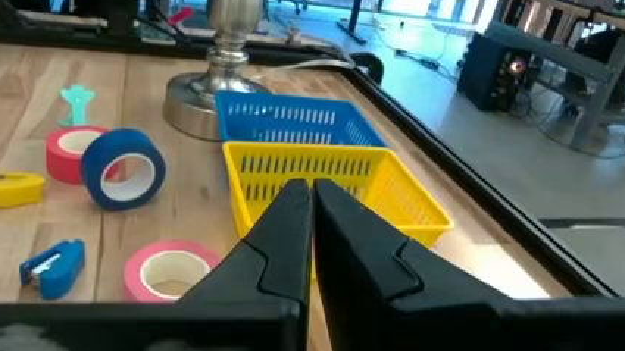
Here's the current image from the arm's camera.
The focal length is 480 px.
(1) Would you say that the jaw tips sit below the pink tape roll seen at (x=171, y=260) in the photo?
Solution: No.
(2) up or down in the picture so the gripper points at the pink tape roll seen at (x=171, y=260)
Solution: Should be down.
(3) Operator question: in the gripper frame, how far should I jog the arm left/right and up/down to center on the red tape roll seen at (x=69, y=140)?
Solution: The in-plane displacement from the gripper axis to the red tape roll seen at (x=69, y=140) amounts to 193 mm left and 105 mm down.
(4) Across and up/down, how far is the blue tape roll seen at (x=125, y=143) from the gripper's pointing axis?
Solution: In gripper coordinates, pointing the fingers straight at the blue tape roll seen at (x=125, y=143) calls for a shift of 123 mm left and 83 mm down.
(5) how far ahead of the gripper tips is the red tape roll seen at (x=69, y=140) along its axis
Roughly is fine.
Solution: 296 mm forward.
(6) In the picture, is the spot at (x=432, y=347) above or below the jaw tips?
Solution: The spot at (x=432, y=347) appears below the jaw tips in the picture.
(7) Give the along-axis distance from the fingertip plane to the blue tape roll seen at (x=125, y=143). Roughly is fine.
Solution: 236 mm or so.
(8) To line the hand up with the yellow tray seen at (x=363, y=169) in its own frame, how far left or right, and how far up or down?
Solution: To line the gripper up with the yellow tray seen at (x=363, y=169) in its own frame, it should move 67 mm right and 131 mm down.
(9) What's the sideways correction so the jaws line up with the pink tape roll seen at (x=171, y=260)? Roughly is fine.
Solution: 78 mm left to line up with the pink tape roll seen at (x=171, y=260).
